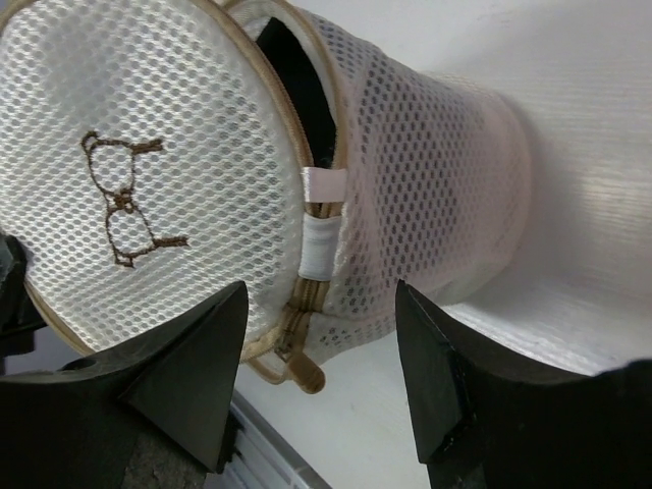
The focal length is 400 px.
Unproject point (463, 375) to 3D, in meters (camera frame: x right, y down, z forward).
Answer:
(0.023, 0.023, 0.070)

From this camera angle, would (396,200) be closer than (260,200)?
No

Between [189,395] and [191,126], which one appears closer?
[189,395]

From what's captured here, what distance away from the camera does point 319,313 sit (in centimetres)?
14.9

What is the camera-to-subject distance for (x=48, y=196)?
0.565 ft

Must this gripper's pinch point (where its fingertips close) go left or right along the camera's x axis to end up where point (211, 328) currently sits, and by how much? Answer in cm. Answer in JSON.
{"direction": "left", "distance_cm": 2.7}

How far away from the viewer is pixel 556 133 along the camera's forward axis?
0.233 metres

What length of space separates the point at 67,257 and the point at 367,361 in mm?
225

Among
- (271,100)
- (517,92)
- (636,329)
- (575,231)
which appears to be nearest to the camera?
(271,100)

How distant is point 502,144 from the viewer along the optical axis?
22.7cm

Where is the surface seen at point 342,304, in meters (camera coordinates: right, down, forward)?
(0.003, 0.023, 0.152)

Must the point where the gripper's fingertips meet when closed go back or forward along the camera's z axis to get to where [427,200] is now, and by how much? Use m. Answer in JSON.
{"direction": "forward", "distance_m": 0.028}

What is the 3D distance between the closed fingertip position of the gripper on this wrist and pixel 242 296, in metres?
0.028

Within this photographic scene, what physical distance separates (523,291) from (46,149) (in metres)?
0.255

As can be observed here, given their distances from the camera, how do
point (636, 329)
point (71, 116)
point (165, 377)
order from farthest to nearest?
point (636, 329) → point (71, 116) → point (165, 377)

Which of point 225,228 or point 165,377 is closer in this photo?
point 165,377

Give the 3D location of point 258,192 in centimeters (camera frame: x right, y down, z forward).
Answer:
(-2.7, -1.8, 14.2)

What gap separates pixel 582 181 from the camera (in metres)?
0.222

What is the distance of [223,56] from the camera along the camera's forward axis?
13.2 cm

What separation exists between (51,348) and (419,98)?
0.718 meters

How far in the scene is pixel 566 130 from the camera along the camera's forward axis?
229mm

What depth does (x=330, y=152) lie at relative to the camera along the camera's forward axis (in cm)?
14.1

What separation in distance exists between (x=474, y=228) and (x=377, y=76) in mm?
95

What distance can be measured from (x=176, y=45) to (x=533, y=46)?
8.50 inches

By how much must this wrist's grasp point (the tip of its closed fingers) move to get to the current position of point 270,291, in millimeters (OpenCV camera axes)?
(-19, 0, 2)

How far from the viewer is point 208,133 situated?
14.2 cm

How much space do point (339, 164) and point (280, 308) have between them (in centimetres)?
5.9
